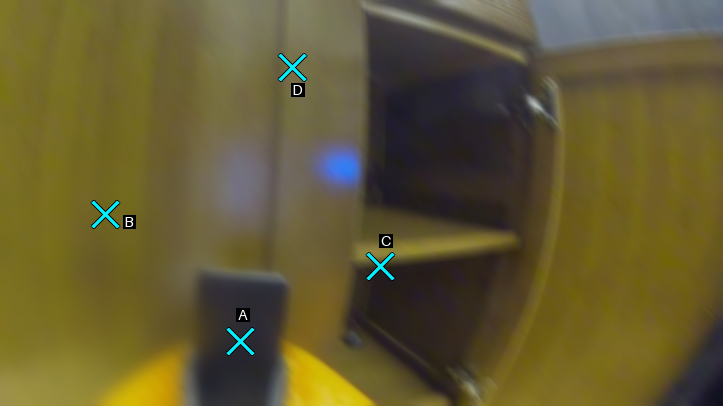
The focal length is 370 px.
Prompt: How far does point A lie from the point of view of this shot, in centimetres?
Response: Around 12 cm

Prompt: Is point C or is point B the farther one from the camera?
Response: Point C

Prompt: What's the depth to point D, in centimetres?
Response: Around 14 cm

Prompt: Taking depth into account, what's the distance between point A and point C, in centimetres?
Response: Around 60 cm

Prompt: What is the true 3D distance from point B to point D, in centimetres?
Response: Around 11 cm

